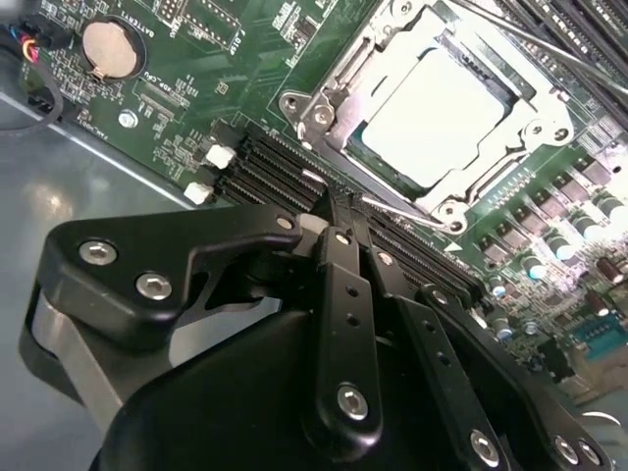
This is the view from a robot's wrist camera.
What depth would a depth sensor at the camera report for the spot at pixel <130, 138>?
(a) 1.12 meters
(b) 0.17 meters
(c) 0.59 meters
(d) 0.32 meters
b
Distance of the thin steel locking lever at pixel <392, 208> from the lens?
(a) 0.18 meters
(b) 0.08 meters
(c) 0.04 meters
a
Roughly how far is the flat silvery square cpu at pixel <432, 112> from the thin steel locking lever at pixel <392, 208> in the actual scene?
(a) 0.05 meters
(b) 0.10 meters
a
